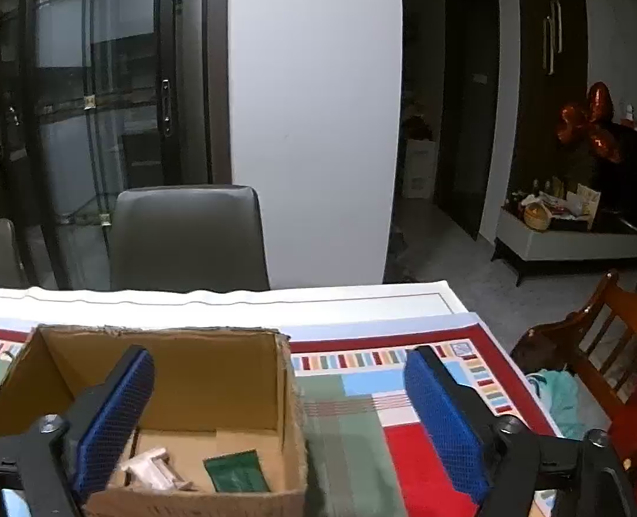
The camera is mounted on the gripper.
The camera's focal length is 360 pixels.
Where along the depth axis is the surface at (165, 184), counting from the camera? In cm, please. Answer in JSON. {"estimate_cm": 127.4}
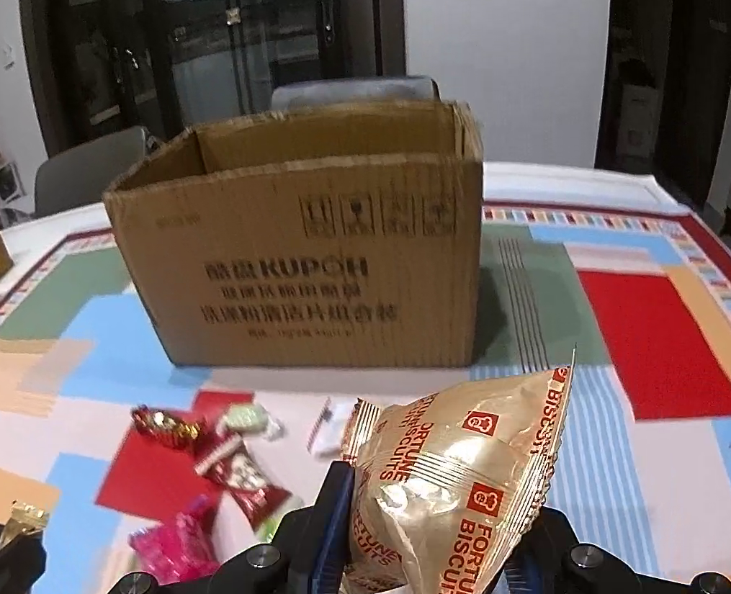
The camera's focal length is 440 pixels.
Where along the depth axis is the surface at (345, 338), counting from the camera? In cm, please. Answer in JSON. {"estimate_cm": 28.6}
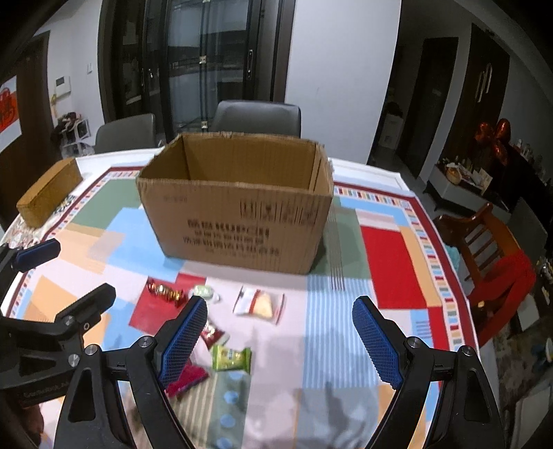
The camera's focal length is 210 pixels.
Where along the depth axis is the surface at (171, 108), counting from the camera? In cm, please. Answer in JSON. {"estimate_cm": 123.9}
